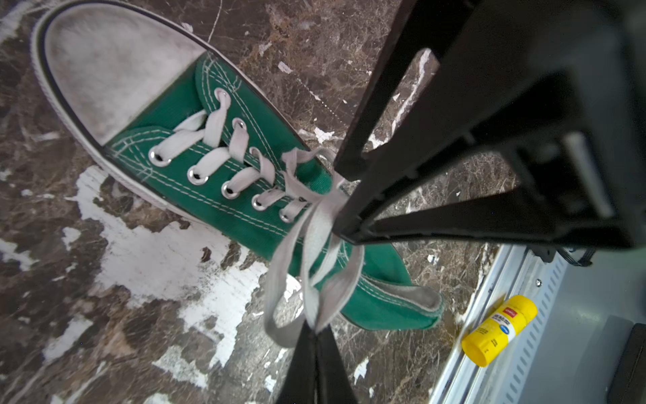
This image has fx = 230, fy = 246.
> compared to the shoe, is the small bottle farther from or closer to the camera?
farther
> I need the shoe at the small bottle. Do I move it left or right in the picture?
right
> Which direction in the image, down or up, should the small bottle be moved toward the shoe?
up
